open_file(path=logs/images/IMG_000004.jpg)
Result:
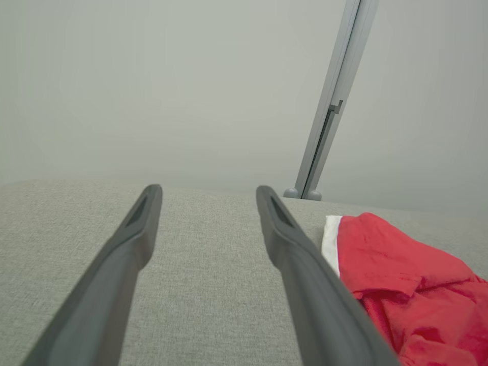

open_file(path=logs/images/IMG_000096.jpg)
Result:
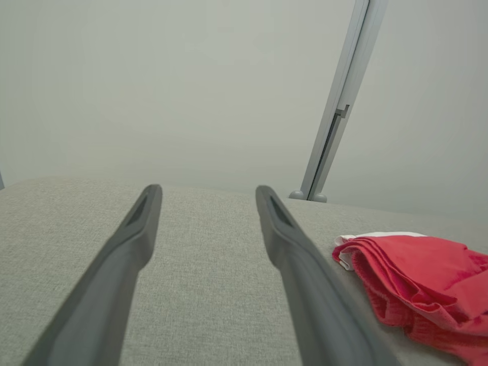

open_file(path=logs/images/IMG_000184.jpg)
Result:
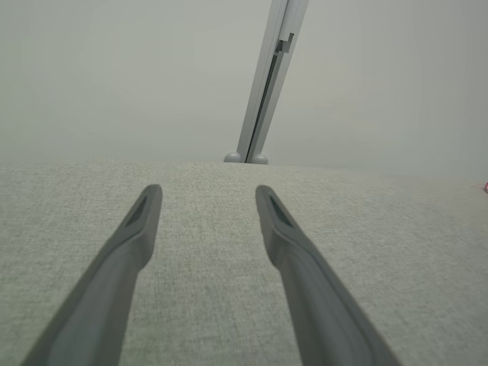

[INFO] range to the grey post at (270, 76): 53.7 cm
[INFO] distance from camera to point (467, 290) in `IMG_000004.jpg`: 24.4 cm
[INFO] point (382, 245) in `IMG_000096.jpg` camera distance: 26.7 cm
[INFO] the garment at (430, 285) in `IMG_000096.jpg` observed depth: 23.2 cm
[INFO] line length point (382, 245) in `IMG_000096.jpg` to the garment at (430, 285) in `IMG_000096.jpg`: 5.0 cm
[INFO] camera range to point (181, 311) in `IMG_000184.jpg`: 11.6 cm
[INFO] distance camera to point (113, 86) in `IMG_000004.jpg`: 60.1 cm
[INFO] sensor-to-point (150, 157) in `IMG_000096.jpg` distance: 72.1 cm
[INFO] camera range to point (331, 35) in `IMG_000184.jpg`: 50.9 cm
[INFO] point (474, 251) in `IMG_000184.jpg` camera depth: 21.7 cm
